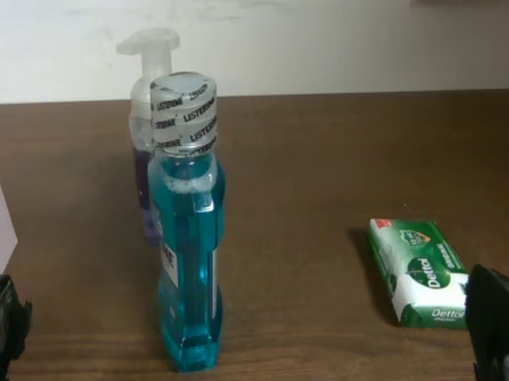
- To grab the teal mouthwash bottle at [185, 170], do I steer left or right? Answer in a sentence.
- The side of the gripper that the teal mouthwash bottle at [185, 170] is on is the left.
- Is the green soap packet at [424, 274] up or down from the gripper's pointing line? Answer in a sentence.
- In the gripper's own frame, the vertical direction toward the green soap packet at [424, 274] is down.
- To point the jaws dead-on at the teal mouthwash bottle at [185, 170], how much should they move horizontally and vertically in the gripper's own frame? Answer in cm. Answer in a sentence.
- The in-plane displacement from the gripper axis to the teal mouthwash bottle at [185, 170] amounts to 1.9 centimetres left and 2.7 centimetres down.
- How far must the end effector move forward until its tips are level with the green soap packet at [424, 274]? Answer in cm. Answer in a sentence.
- Measured along the approach axis, the fingertips are short of the green soap packet at [424, 274] by 15.5 centimetres.
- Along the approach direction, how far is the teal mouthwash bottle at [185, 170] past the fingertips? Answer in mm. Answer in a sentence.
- The gripper's remaining advance to be level with the teal mouthwash bottle at [185, 170] is 108 millimetres.
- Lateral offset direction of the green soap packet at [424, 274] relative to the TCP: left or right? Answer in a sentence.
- Aligning the TCP with the green soap packet at [424, 274] requires a shift to the right.
